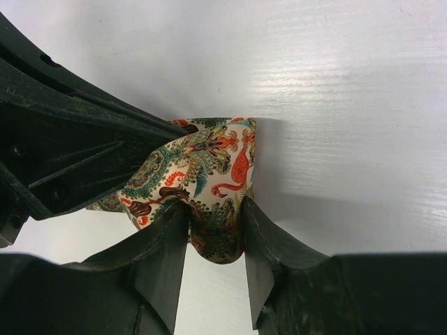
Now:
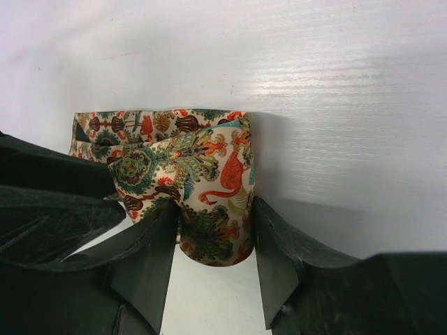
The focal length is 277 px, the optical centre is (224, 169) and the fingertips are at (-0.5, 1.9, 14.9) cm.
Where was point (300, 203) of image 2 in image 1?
[297, 197]
